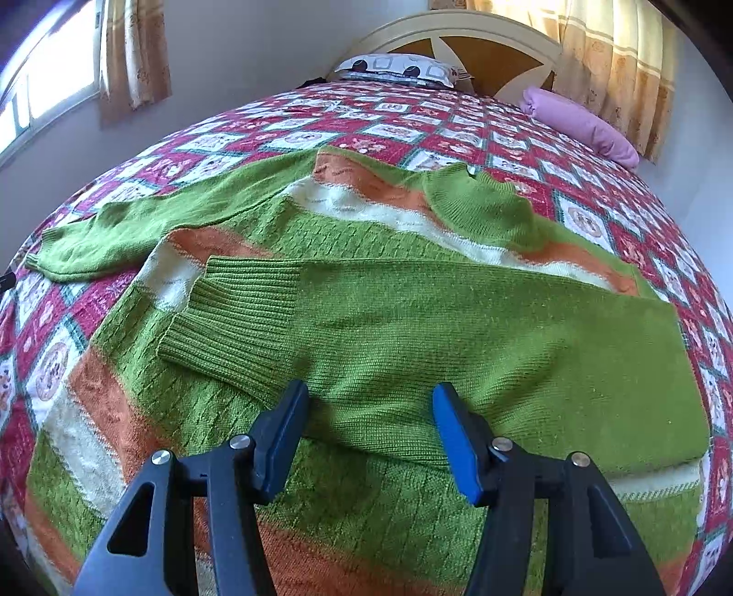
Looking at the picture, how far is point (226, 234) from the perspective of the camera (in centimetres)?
17.7

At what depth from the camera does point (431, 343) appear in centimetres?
12.1

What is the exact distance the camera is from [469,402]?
10.6 cm

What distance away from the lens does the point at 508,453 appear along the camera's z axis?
6.7 cm

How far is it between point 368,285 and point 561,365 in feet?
0.349

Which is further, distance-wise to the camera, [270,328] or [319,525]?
[270,328]

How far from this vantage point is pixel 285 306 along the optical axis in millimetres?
134

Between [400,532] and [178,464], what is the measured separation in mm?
77

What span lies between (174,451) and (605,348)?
0.744 ft

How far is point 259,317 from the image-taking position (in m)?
0.131

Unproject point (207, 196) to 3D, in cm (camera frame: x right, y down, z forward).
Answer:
(-15.3, -11.3, 21.8)

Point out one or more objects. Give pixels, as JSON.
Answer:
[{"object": "headboard", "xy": [458, 32]}]

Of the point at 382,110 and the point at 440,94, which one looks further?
the point at 440,94

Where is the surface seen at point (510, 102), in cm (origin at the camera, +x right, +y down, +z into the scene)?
(75.5, -114.1, 103.7)

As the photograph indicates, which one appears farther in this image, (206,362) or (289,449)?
(206,362)

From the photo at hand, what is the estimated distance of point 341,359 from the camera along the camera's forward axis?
0.119 meters

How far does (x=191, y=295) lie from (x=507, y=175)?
35.4 centimetres

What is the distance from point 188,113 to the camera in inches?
38.61
